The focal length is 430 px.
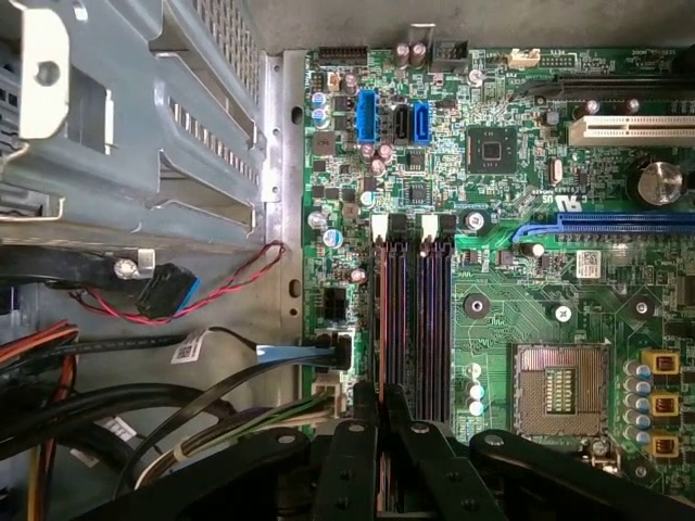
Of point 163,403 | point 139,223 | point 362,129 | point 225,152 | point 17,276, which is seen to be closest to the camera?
point 139,223

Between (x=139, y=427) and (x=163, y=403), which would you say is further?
(x=139, y=427)

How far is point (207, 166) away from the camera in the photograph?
129 mm

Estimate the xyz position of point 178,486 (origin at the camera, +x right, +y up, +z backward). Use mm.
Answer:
(-34, -44, -84)

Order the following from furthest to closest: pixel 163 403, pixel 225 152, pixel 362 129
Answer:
pixel 362 129
pixel 163 403
pixel 225 152

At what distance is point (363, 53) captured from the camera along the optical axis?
0.195 meters

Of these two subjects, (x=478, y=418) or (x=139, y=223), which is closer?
(x=139, y=223)

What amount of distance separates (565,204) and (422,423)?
12.9 centimetres

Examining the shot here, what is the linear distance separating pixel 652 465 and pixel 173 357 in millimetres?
222

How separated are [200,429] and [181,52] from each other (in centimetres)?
17.0

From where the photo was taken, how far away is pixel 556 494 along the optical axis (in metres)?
0.088

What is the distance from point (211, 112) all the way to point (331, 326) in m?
0.104

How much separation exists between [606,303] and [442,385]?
3.33 inches

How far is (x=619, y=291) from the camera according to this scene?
195 mm

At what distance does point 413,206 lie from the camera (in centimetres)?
19.7

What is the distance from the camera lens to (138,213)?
9.2 cm

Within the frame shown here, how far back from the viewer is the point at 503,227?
19.6cm

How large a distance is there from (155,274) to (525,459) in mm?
136

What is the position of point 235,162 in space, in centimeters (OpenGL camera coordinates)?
(-4.1, 3.8, -15.7)

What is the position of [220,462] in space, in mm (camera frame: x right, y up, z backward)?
(-28, -43, -94)

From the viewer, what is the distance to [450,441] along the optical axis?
11.3 centimetres

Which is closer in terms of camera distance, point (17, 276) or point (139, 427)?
point (17, 276)

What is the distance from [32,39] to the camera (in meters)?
0.056
